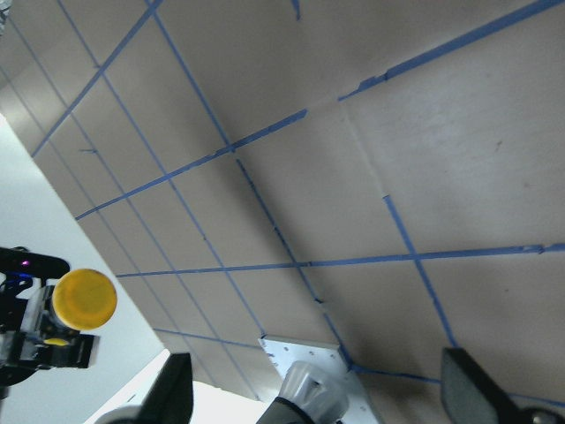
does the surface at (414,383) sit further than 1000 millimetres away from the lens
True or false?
False
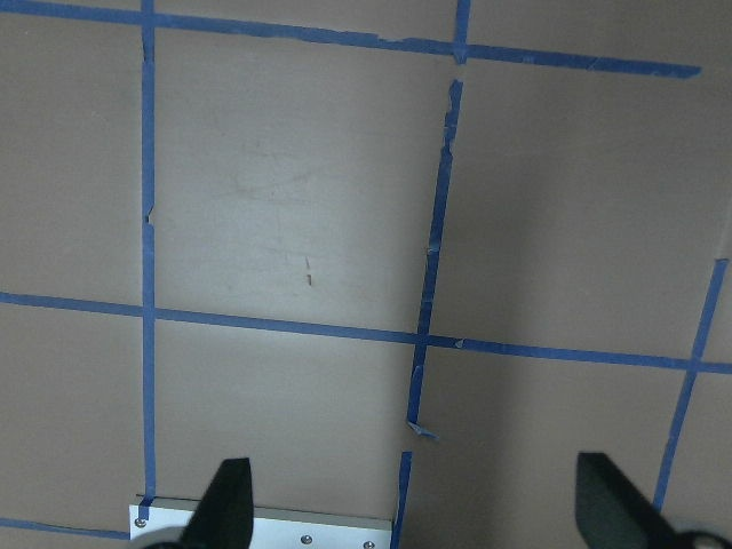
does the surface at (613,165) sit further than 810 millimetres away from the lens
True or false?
False
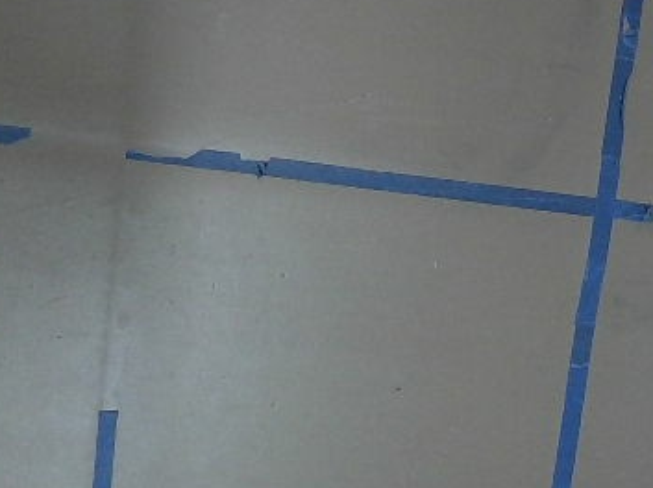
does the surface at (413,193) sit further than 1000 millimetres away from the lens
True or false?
False
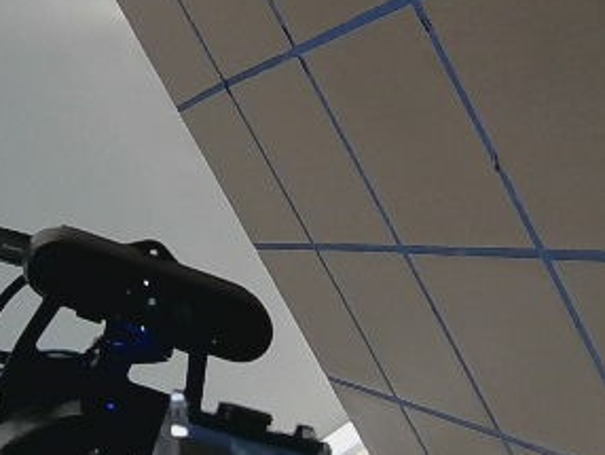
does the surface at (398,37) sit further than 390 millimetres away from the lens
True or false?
True
